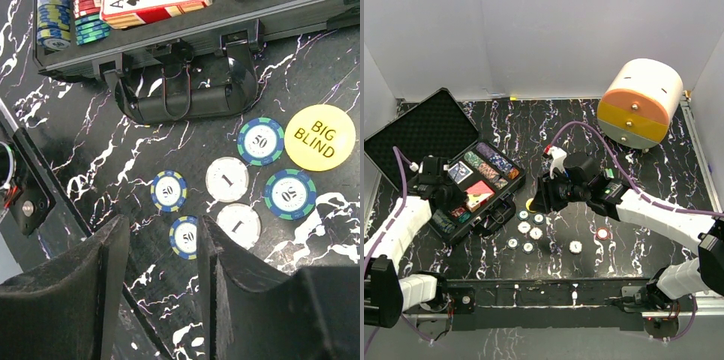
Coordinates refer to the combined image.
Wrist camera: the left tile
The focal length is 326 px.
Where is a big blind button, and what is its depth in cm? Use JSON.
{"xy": [318, 137], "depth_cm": 24.5}
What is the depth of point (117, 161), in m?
0.35
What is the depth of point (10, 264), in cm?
44.3
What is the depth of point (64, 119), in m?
0.39
